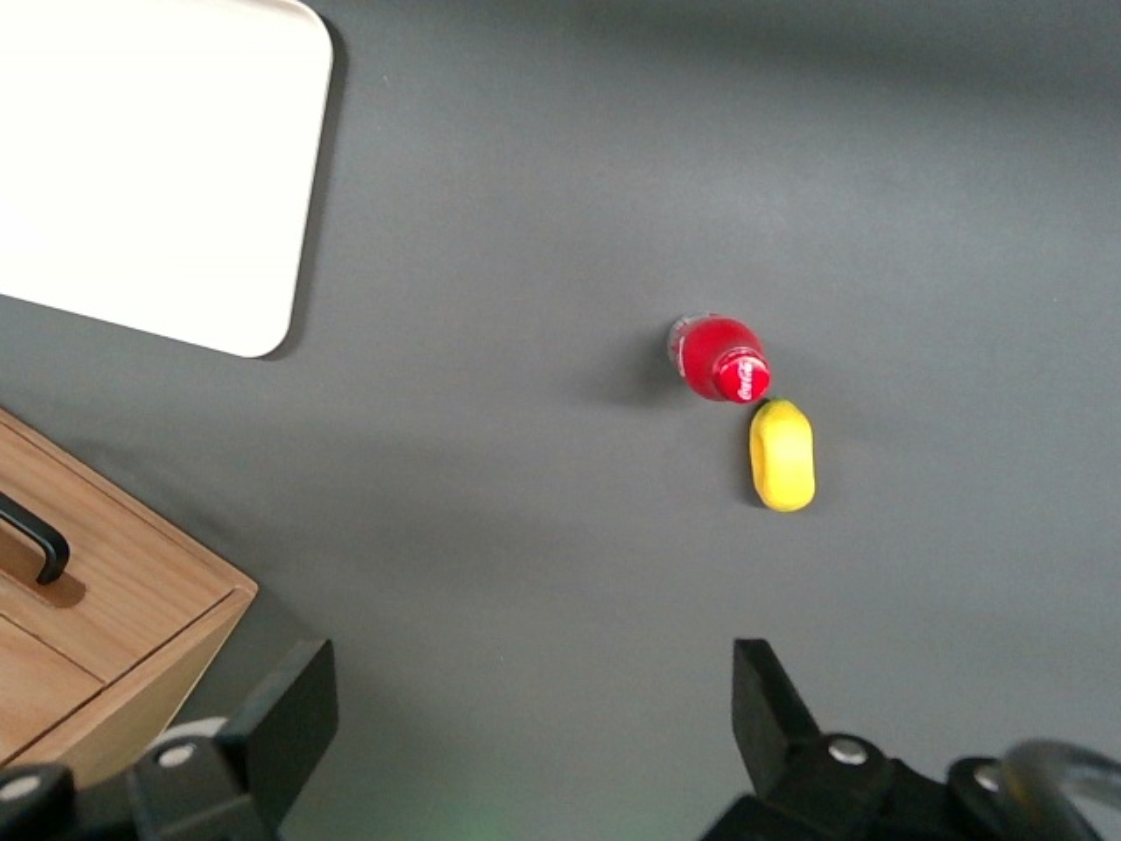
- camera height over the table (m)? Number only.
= 0.524
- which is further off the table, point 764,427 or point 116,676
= point 116,676
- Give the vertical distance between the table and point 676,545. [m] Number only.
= 0.000
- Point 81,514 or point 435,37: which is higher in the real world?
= point 81,514
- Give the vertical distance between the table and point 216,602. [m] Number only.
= 0.047
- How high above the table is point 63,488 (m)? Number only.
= 0.041
